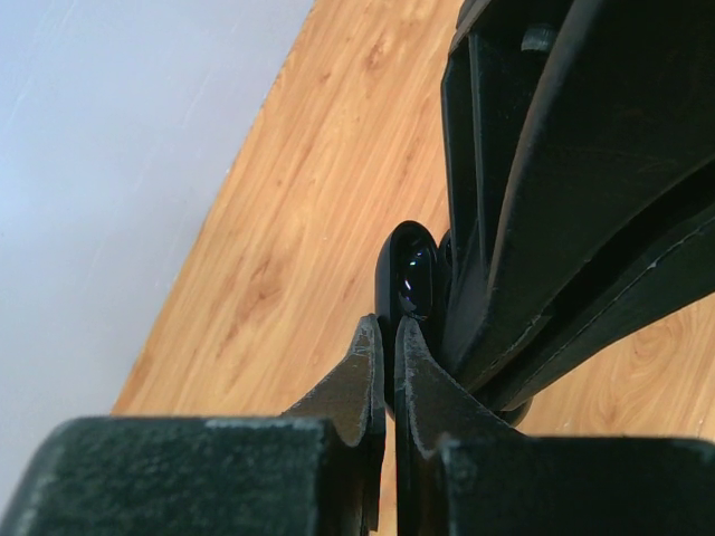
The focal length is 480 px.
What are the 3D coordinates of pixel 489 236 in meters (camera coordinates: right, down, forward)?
(0.026, -0.006, 0.094)

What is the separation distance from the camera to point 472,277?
4.28 inches

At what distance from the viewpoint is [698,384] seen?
1.063 feet

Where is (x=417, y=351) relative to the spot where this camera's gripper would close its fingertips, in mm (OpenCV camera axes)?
(4, 1, -35)

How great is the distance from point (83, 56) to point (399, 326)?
0.517 metres

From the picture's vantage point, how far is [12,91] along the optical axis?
46.8 centimetres

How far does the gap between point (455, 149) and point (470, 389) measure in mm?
56

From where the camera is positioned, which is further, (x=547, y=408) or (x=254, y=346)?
(x=254, y=346)

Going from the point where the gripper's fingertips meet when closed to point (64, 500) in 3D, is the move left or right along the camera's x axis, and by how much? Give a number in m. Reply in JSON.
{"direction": "left", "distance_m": 0.029}

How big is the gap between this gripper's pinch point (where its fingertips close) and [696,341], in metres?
0.302

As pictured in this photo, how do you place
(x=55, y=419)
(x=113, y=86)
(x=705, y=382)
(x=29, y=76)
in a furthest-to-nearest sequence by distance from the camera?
(x=55, y=419) > (x=113, y=86) > (x=29, y=76) > (x=705, y=382)

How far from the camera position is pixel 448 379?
9.6cm

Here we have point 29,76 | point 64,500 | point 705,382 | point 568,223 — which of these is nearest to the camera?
point 64,500

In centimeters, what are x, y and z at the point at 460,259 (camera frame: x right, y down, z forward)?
(2.5, -0.2, 11.4)

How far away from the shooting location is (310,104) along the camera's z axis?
62.2 centimetres

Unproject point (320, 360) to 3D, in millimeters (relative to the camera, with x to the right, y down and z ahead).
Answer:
(-37, 95, 499)

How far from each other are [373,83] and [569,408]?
419 millimetres

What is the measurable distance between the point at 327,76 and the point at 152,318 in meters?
0.386

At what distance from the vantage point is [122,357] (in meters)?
0.634

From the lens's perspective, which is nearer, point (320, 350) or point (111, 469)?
point (111, 469)

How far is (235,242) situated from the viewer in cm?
61.7

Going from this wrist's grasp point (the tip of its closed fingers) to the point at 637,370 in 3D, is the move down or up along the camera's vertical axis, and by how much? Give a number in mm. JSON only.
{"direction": "down", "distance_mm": 58}

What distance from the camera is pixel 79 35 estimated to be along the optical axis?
1.617 feet

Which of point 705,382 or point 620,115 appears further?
point 705,382

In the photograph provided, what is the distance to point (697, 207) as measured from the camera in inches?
2.18

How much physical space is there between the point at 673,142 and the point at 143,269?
0.645 meters
